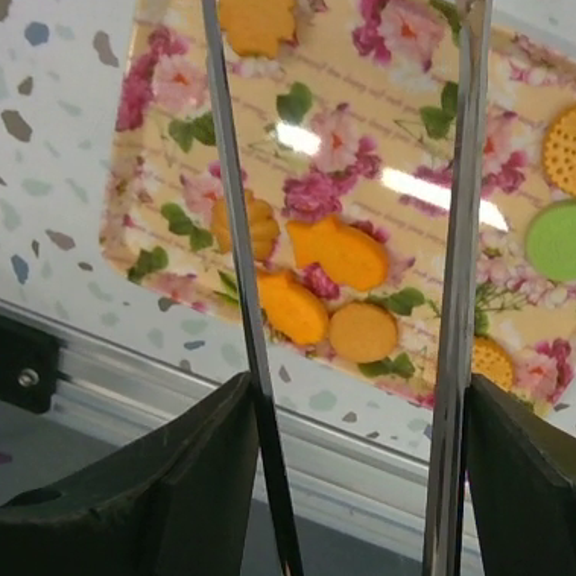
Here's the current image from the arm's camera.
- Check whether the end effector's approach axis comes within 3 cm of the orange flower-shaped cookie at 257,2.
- no
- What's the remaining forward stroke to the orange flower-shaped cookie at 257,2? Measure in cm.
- 21.8 cm
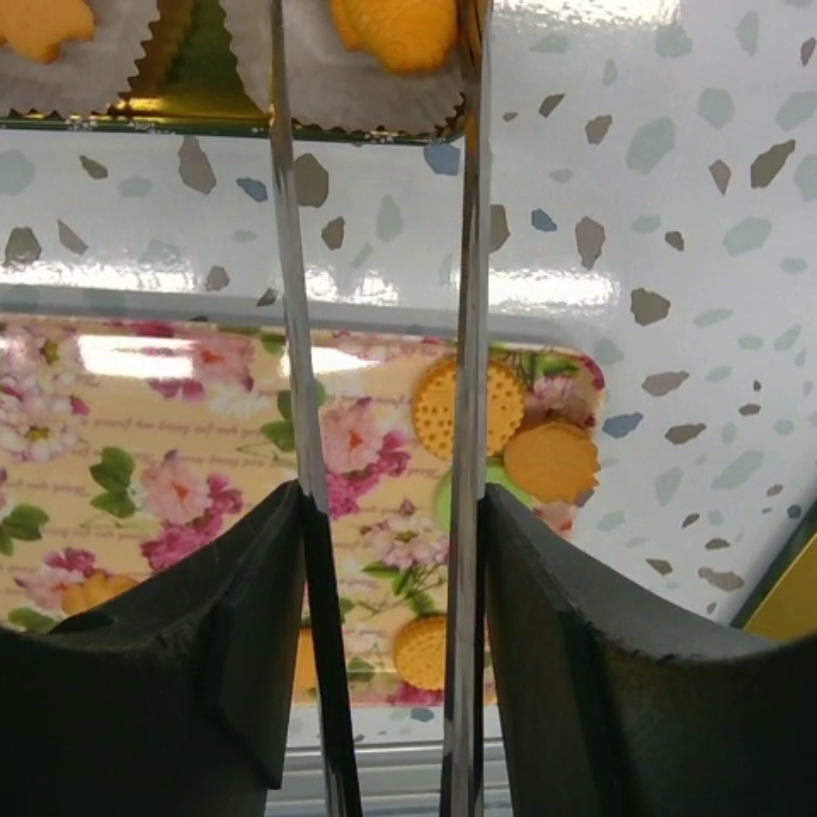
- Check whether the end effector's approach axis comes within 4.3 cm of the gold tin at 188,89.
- no
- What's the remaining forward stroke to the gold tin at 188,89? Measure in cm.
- 12.4 cm
